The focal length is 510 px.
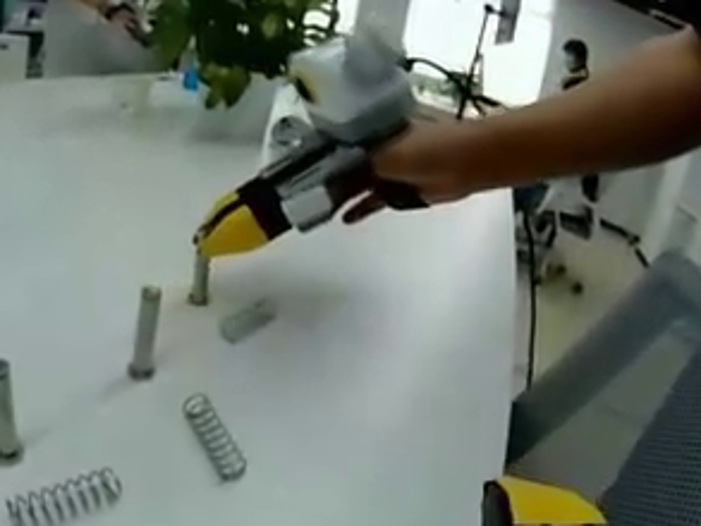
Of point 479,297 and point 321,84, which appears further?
point 479,297

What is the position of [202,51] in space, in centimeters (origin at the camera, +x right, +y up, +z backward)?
(-23.8, 36.3, -78.3)

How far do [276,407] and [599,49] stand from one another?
543.2cm

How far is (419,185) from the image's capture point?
1.197 ft

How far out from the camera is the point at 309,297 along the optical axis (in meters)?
0.420

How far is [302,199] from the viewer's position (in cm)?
33.2

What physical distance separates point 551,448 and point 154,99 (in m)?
1.090

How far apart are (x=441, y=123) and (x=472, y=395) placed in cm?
19.4

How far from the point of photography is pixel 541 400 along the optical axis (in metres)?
0.369

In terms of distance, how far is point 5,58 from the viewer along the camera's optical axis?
7.617 feet

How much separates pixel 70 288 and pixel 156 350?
93 millimetres

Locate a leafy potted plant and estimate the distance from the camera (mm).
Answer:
(240, 25), 781 mm

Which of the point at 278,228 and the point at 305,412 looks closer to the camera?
the point at 305,412

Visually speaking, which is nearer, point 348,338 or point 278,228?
point 278,228

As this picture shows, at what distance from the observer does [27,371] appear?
24.0cm

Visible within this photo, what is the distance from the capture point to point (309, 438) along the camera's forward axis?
27.3cm

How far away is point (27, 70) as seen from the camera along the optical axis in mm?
2693

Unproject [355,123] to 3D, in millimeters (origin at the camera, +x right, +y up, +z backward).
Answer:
(6, 91, -325)
